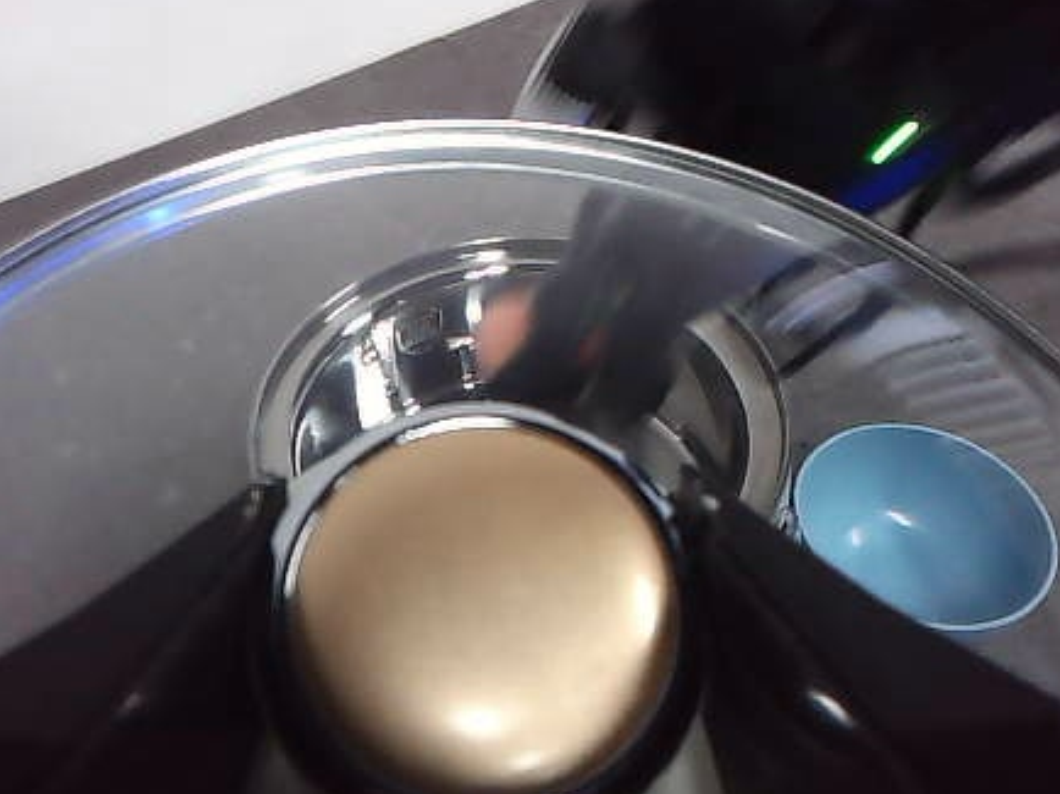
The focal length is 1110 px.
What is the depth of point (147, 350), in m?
0.188
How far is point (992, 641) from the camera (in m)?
0.499
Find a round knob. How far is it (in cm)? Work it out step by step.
Pixel: (487, 599)
Edge pixels: (395, 443), (578, 786)
Apparent span = √((578 - 395)² + (786 - 443)²) = 389 px
True span ≈ 3.7 cm
Depth = focal length × true span / apparent span = 1110 × 3.7 / 389 = 10.6 cm
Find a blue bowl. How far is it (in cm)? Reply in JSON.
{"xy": [919, 514], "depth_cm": 57.8}
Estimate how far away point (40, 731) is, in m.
0.077
